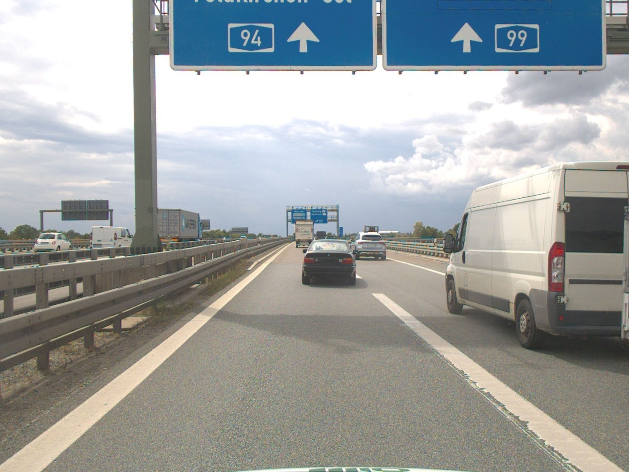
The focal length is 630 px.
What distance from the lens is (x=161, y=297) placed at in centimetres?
1110

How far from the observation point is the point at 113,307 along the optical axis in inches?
336

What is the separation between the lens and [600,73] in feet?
48.9

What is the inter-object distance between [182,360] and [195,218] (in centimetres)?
6974

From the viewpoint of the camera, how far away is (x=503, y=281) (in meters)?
9.79

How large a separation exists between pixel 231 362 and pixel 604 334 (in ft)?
14.3

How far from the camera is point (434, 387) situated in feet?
21.2

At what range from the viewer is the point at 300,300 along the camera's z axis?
49.2 ft

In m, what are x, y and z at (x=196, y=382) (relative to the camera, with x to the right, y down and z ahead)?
(-1.23, 1.45, 6.61)

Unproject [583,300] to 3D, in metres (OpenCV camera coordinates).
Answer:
(3.09, 0.70, 7.26)

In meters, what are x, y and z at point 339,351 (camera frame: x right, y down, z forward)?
(0.34, 1.46, 8.38)

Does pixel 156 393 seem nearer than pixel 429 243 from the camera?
Yes

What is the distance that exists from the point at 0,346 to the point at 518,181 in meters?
7.32

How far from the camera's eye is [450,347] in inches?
344

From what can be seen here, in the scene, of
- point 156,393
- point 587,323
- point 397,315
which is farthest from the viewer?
point 397,315

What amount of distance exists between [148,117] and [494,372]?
1058 cm

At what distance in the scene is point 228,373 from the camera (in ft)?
22.9

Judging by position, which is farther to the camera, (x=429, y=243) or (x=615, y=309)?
(x=429, y=243)

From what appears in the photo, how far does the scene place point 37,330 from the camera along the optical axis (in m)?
6.31

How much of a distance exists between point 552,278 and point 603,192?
4.08 feet

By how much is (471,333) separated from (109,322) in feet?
18.1

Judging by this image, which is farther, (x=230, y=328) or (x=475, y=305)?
(x=475, y=305)

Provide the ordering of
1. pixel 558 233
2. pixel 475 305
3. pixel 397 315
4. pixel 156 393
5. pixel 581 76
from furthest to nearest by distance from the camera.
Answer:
pixel 581 76 → pixel 397 315 → pixel 475 305 → pixel 558 233 → pixel 156 393
